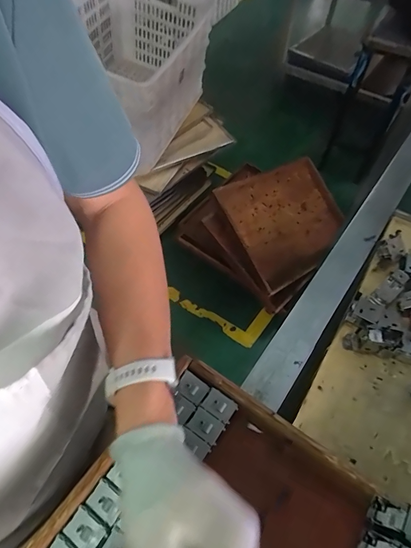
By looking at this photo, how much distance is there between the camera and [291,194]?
1.346 meters

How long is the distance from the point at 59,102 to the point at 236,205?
965 millimetres

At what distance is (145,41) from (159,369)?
50.11 inches

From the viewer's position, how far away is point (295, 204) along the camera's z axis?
1.337m

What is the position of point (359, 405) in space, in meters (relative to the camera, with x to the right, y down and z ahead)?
(0.178, 0.151, 0.402)

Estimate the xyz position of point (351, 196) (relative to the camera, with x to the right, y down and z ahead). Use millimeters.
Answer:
(621, -330, 1491)

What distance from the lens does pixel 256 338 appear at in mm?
1193

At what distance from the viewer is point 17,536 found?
0.986 feet

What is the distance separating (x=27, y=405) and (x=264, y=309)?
0.988 meters

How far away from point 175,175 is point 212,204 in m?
0.207

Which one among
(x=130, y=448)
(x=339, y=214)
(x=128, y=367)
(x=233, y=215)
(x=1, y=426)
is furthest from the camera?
(x=339, y=214)

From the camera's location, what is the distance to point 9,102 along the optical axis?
20.5cm

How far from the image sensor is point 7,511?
265mm

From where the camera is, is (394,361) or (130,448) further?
(394,361)

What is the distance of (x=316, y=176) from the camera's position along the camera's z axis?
4.504 feet

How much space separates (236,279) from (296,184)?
1.544ft

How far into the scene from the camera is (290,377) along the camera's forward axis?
41.1 cm

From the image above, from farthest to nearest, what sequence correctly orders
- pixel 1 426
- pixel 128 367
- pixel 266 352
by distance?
1. pixel 266 352
2. pixel 128 367
3. pixel 1 426

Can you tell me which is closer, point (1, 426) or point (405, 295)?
point (1, 426)

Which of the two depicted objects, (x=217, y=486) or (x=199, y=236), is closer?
(x=217, y=486)

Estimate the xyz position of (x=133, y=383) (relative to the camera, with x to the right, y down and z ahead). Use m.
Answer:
(-0.054, 0.082, 0.265)

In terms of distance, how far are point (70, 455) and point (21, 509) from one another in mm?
51

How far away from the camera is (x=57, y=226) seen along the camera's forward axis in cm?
23.1
